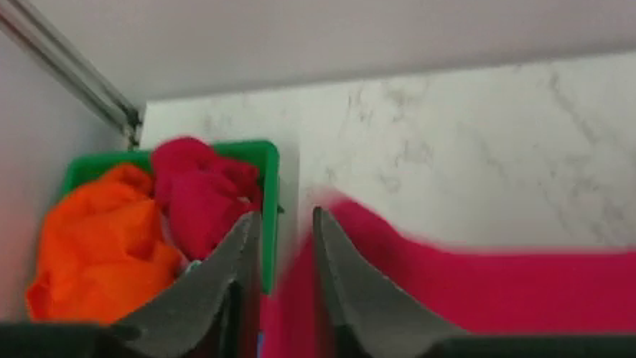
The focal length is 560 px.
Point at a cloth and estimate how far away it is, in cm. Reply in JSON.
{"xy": [105, 259], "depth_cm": 49.7}
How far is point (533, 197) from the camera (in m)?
0.565
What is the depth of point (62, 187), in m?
0.611
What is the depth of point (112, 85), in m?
0.693
